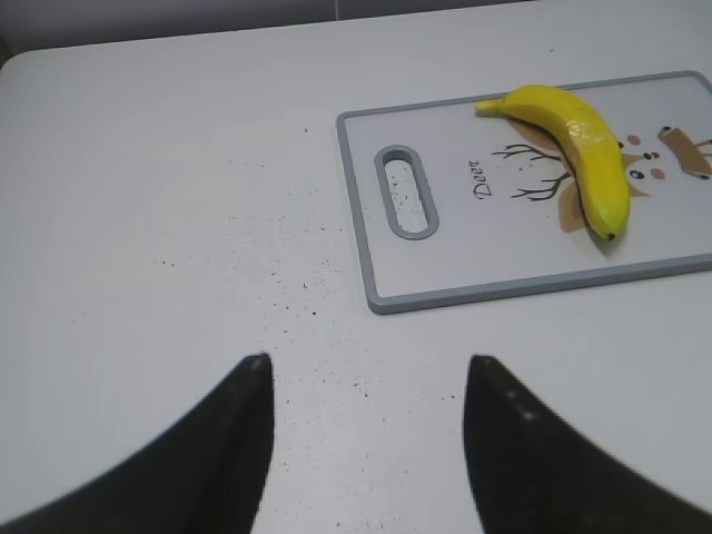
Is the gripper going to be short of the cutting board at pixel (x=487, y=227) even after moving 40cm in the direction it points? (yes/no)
No.
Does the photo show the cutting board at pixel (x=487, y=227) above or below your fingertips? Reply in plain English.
In the photo, the cutting board at pixel (x=487, y=227) is above the fingertips.
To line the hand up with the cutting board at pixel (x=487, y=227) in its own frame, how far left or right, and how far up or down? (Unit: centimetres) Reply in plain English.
The gripper should go 10.1cm to the right and 6.5cm down.
